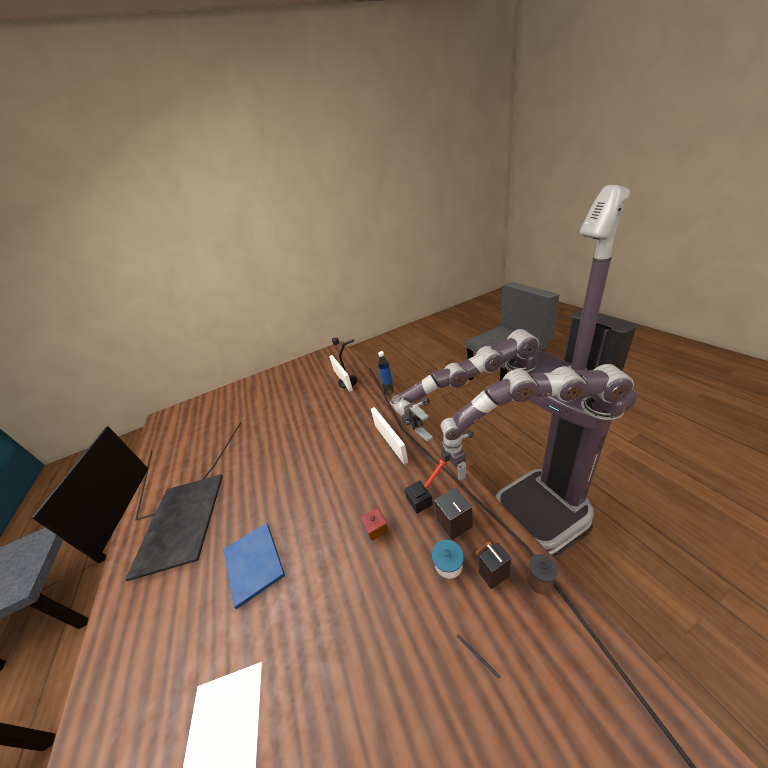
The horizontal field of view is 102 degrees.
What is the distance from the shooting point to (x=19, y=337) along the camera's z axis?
2807mm

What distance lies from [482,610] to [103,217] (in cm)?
389.9

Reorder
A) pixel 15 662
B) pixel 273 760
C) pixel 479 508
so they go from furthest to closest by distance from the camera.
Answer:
pixel 15 662, pixel 479 508, pixel 273 760

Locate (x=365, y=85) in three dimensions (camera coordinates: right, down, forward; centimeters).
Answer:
(-18.4, -296.9, 308.2)

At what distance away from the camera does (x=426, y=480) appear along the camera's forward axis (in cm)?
142.1

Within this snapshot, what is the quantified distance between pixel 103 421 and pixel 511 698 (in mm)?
4323

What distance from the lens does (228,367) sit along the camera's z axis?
374.8 centimetres

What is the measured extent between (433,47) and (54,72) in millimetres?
3276

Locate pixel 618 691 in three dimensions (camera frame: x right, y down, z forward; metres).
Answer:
(0.606, 0.795, 0.801)

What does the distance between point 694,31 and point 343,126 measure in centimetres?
289.5

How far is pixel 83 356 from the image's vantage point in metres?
3.076

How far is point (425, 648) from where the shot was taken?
0.939 m

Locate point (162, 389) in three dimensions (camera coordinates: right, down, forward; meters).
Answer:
(-2.527, 0.063, 3.534)

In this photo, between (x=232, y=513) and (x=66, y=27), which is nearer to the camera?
(x=232, y=513)

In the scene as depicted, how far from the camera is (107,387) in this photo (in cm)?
328.7

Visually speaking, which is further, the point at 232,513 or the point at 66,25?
the point at 66,25

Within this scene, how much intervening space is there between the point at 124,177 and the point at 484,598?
3.893 metres

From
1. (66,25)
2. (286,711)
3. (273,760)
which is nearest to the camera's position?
(273,760)

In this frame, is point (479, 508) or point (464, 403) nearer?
point (479, 508)

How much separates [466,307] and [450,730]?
454.6 centimetres

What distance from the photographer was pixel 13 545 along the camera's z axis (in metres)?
1.964

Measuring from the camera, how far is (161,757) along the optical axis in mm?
851

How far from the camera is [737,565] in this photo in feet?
5.236
